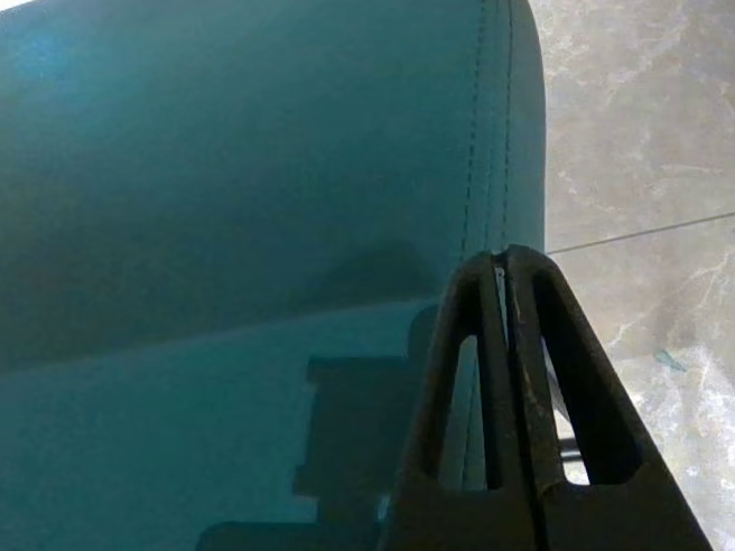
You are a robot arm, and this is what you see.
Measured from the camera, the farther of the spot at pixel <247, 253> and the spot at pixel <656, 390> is the spot at pixel <656, 390>.
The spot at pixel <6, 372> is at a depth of 20 cm.
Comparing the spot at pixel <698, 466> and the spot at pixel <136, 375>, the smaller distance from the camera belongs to the spot at pixel <136, 375>.
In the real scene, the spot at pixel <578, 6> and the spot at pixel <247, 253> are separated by 112 cm, point to point.
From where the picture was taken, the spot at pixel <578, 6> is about 115 cm away.
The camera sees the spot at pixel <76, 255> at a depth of 21 cm.
